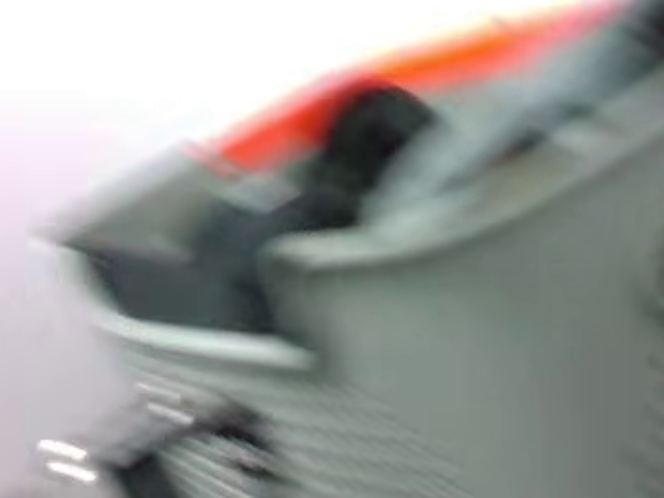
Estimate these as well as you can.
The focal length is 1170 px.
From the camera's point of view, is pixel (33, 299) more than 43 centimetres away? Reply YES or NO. YES
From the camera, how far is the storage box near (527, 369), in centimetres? 34.8 centimetres
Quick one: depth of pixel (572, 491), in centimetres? 35.9 centimetres
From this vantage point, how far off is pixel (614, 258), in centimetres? 34.2 centimetres
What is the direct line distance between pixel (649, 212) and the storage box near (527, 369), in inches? 2.3 inches
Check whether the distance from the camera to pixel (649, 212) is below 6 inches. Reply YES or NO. NO
